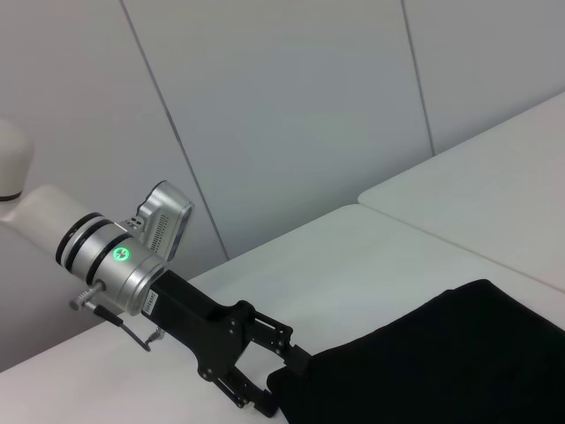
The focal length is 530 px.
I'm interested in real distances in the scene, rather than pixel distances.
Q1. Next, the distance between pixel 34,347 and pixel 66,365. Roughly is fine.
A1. 133 mm.

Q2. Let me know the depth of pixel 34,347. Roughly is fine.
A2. 770 mm.

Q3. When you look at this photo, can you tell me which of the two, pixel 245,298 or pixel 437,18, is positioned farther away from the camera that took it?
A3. Pixel 437,18.

